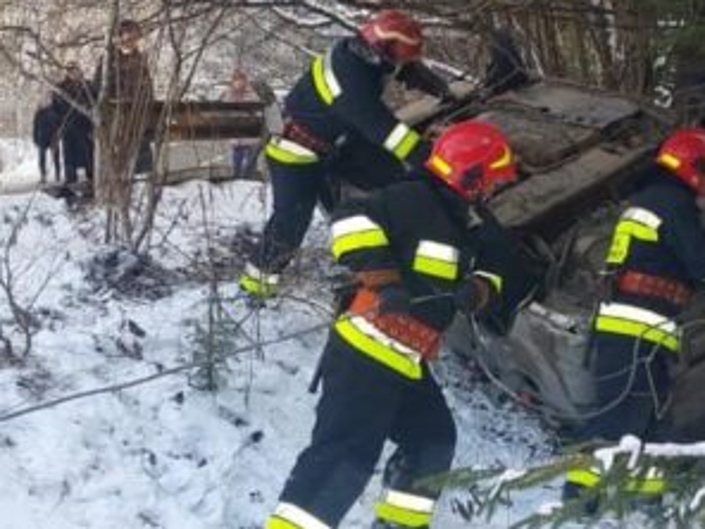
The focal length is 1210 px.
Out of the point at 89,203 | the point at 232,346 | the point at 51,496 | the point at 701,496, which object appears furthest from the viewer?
the point at 89,203

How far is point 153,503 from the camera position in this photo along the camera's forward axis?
4.28 m

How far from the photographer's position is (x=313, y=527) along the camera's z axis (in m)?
3.86

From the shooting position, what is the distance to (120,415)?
186 inches

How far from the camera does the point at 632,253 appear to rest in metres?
4.68

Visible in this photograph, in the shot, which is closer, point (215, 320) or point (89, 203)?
point (215, 320)

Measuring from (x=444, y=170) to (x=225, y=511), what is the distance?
1.45m

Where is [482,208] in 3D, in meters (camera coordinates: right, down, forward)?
(0.50, -0.21, 4.59)

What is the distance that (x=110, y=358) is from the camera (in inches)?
207

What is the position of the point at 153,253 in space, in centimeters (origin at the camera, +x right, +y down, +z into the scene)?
(-110, -5, 680)

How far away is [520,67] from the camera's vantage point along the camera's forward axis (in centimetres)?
668

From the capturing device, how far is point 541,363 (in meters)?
5.19

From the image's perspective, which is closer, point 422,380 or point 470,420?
point 422,380

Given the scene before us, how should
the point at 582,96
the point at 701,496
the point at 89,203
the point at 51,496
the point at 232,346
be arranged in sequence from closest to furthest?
the point at 701,496 → the point at 51,496 → the point at 232,346 → the point at 582,96 → the point at 89,203

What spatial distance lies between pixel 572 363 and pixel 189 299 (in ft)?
6.57

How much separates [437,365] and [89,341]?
5.47 ft

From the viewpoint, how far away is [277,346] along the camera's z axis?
549 cm

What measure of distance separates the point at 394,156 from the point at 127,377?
1.72 m

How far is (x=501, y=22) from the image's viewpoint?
7.41 metres

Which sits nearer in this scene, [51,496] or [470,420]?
[51,496]

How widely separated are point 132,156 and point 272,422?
2.30 metres

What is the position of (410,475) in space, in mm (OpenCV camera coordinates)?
(214, 770, 4364)

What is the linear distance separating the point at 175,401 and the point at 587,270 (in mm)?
1878
